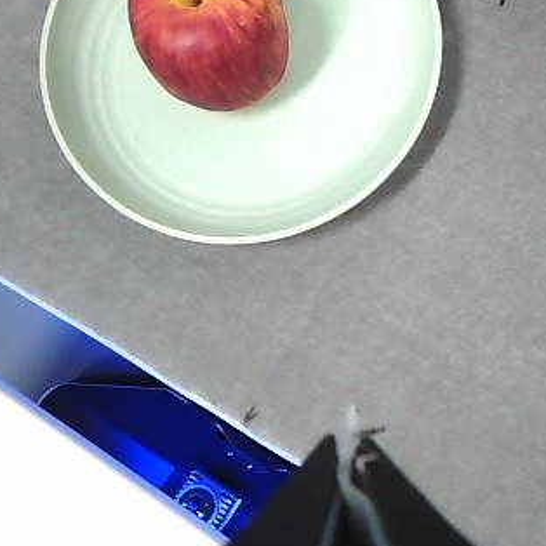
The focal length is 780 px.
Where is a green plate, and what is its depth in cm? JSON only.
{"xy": [268, 169], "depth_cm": 39.5}
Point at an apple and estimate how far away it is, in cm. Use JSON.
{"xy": [206, 13], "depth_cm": 34.1}
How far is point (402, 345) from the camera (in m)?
0.380
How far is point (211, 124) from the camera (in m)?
0.400
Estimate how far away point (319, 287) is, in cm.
38.7
